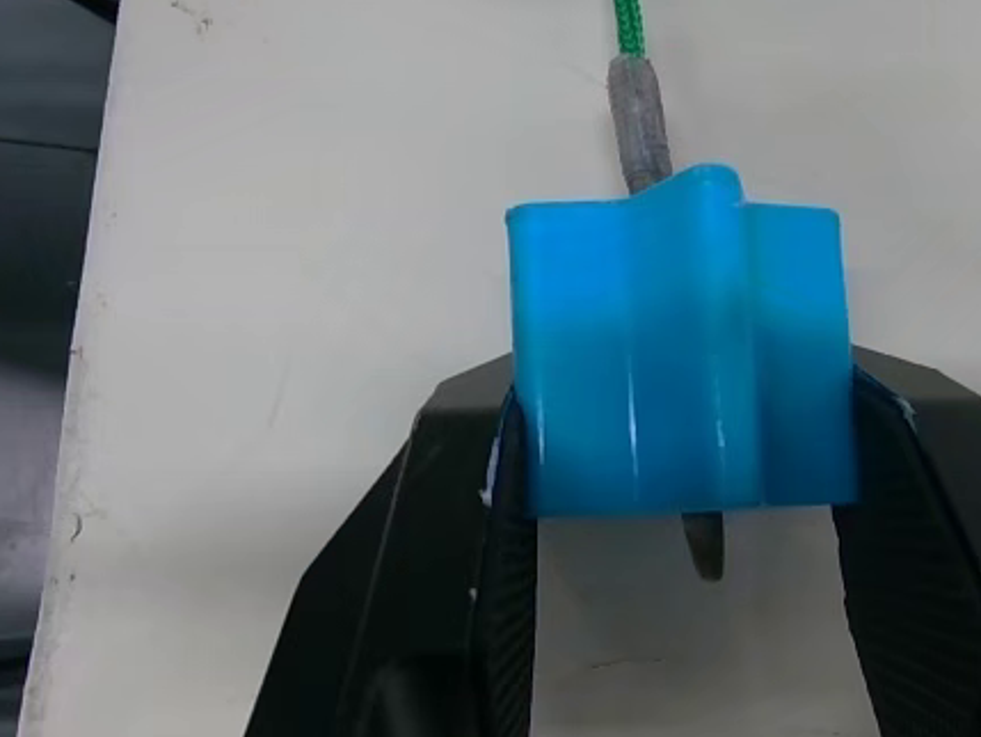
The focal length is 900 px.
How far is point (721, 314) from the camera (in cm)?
7.6
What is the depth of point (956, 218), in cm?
10.6
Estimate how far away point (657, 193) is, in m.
0.081
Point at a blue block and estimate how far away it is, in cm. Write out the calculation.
Pixel: (680, 339)
Endpoints: (672, 176), (690, 510)
Apparent size = √((690 - 672)² + (510 - 176)²) = 334 px
Actual size ≈ 2.9 cm
Depth = focal length · actual size / apparent size = 900 · 2.9 / 334 = 7.8 cm
